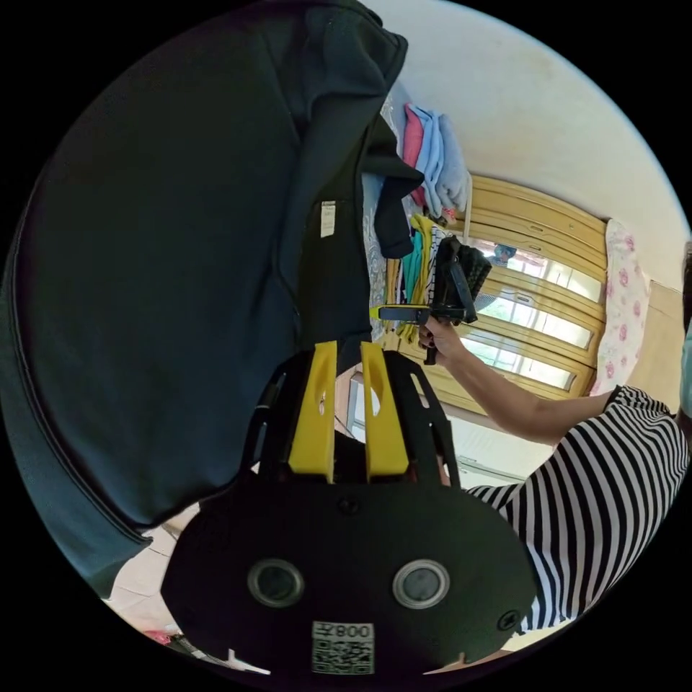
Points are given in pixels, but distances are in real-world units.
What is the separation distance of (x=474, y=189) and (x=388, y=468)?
1717 mm

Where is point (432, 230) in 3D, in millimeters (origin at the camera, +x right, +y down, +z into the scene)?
(244, -362, 504)

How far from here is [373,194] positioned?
0.404 meters

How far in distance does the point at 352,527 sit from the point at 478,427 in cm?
222.5

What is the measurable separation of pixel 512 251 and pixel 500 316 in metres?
0.494

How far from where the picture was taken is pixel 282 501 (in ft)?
0.153

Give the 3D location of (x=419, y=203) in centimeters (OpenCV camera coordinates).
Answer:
(27.5, -58.3, 63.4)

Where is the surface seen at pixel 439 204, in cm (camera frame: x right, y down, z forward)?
(33.0, -54.6, 57.9)

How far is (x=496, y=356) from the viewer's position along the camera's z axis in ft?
4.725

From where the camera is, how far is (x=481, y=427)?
1.677m

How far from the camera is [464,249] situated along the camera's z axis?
79.2 centimetres

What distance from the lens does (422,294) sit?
584 millimetres

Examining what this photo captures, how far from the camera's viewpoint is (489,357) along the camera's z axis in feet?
4.841

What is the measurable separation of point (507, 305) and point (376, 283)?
4.269ft

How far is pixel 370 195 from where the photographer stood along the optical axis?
394 millimetres

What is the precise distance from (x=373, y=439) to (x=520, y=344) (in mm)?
1842

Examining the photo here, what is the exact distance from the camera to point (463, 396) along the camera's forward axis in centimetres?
175.0

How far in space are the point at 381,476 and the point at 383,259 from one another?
0.602 meters
